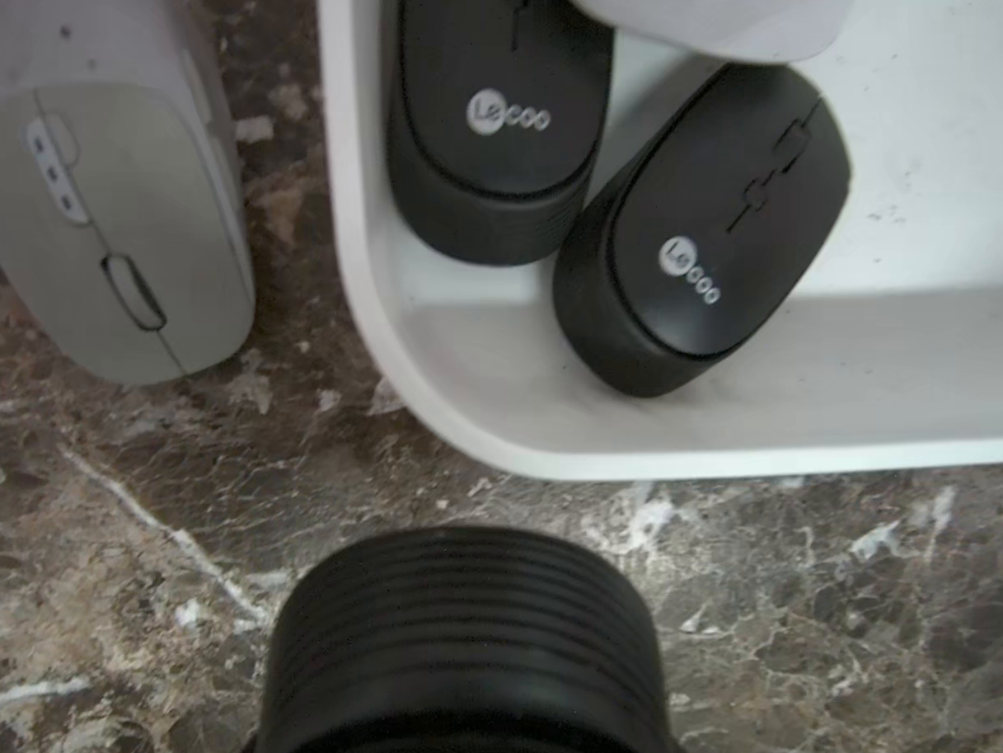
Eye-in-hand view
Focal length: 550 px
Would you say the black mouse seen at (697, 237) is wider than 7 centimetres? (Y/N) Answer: N.
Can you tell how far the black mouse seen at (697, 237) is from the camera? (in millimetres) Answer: I'd say 150 millimetres.
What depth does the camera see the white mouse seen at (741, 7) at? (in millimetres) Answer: Close to 135 millimetres.
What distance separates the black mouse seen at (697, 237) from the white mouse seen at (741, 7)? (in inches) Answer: Just about 2.0 inches.
